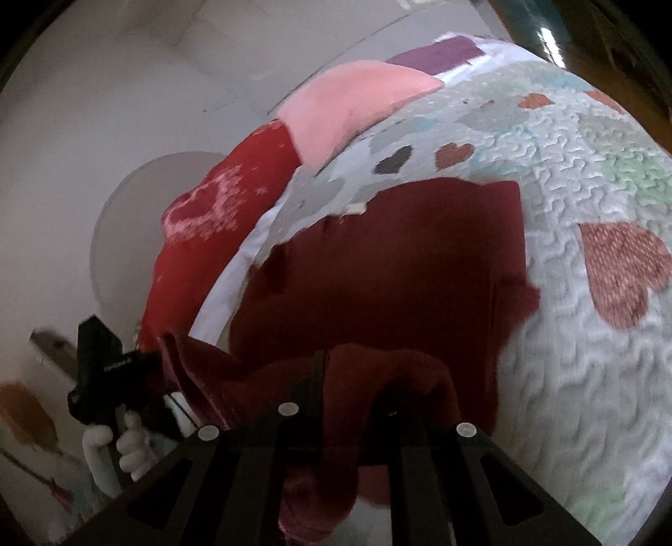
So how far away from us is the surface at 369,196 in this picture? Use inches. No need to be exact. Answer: 14in.
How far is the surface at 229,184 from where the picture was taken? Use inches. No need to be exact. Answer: 26in.
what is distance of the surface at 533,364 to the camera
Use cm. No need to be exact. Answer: 12cm.
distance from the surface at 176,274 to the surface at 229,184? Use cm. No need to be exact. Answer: 29cm.
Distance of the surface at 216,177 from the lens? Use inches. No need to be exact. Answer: 28in.
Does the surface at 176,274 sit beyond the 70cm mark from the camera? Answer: No.
